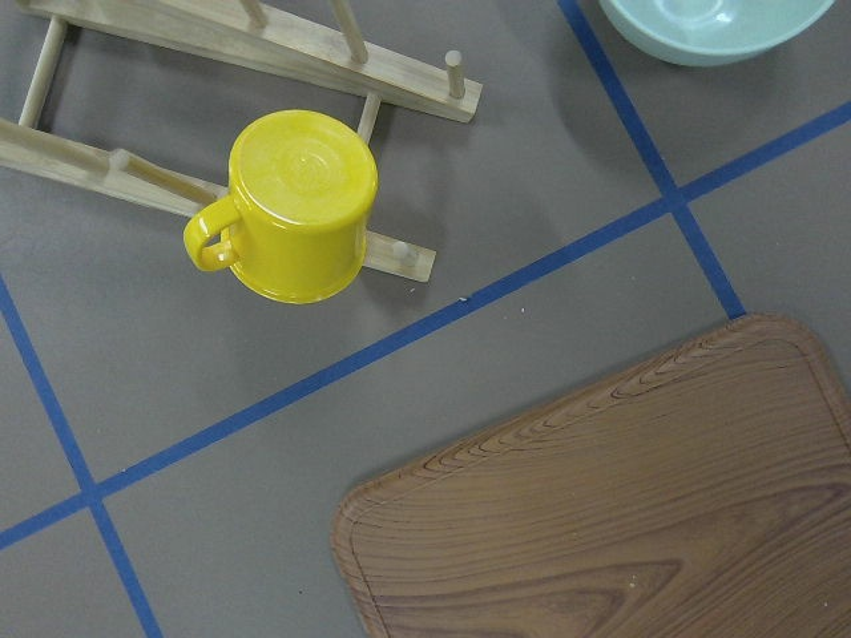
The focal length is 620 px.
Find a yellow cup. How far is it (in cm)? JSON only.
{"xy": [290, 218], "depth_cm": 26.5}
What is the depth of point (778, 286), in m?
0.36
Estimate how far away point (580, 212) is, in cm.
36.7
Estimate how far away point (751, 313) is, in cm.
35.2
